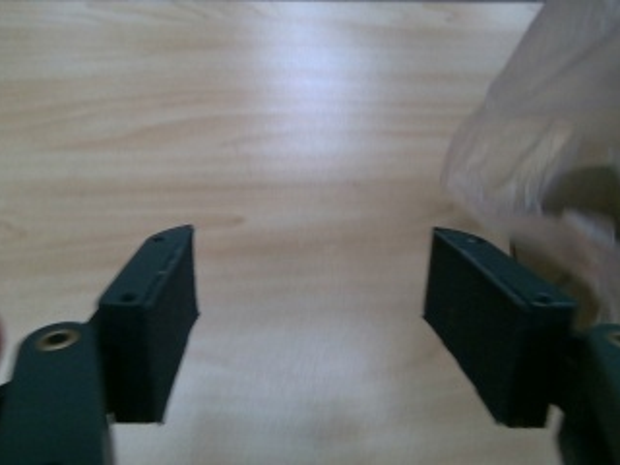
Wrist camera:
what depth is the surface at (458,90) at

0.256 m

what depth is the surface at (345,72) at

0.253 m

what depth is the surface at (229,357) at

0.150 m

what depth is the surface at (398,299) at

0.172 m

what depth is the surface at (452,200) at

0.205 m

